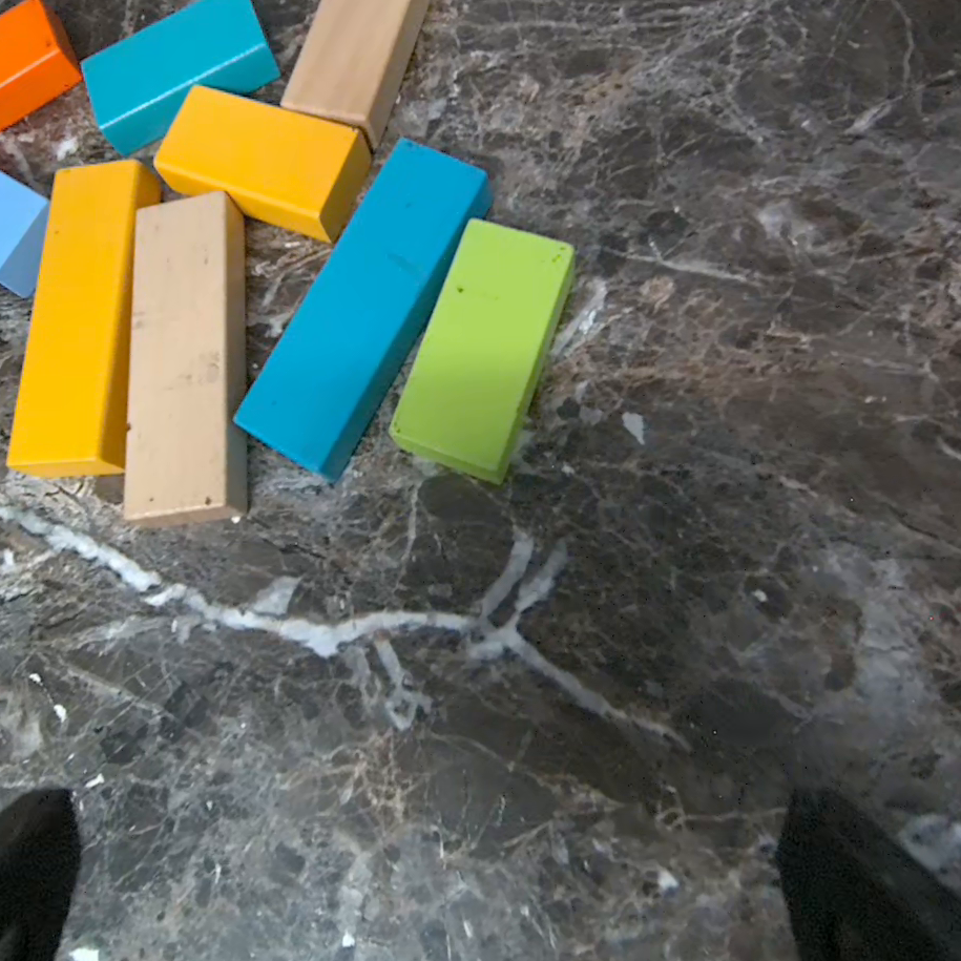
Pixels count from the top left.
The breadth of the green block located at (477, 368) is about 3.1cm.
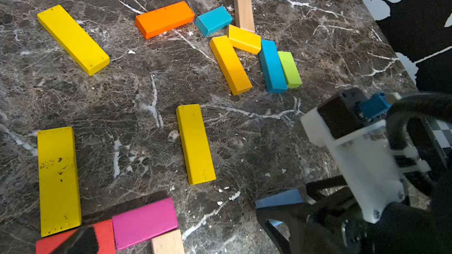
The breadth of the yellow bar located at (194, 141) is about 3.2cm.
